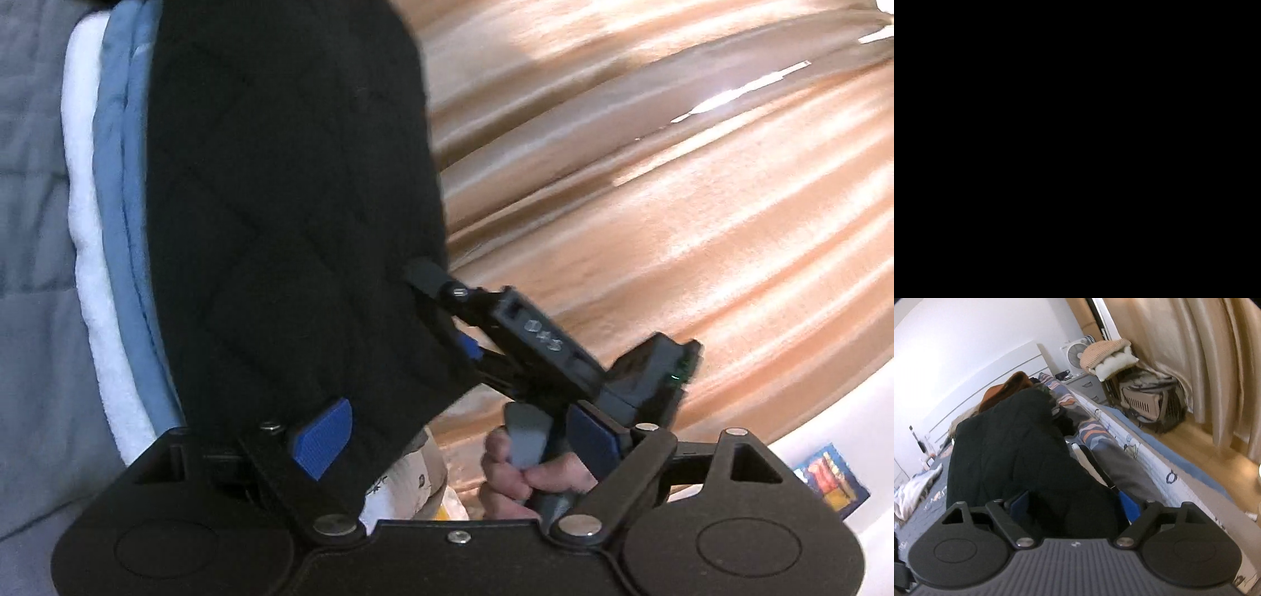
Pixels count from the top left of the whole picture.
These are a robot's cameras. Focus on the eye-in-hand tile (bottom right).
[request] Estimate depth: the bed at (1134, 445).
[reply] 33.1 cm
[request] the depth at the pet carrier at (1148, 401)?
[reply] 91.5 cm
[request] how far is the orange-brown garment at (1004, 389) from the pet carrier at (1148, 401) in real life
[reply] 81.0 cm
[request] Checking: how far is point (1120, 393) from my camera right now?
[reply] 120.9 cm
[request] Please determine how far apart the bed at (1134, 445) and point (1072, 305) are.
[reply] 171.0 cm
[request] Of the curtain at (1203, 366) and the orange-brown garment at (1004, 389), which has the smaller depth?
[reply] the orange-brown garment
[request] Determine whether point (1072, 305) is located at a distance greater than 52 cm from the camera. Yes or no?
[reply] yes
